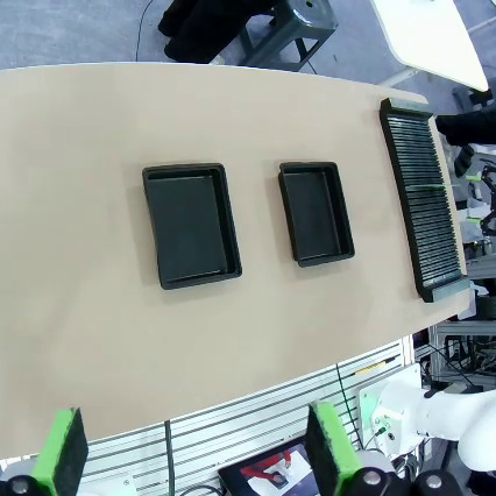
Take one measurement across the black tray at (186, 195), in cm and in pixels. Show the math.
True span ≈ 18.8 cm
Edges: (182, 166), (201, 283)
Span in the image = √((201 - 182)² + (283 - 166)²) = 119 px
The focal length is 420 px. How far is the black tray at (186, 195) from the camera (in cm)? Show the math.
Depth = focal length × true span / span in the image = 420 × 18.8 / 119 = 66.4 cm
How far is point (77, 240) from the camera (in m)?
0.60
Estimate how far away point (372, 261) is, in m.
0.83
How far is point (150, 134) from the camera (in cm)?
65.3
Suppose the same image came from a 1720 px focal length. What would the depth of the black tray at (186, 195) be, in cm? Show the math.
Depth = focal length × true span / span in the image = 1720 × 18.8 / 119 = 271.7 cm
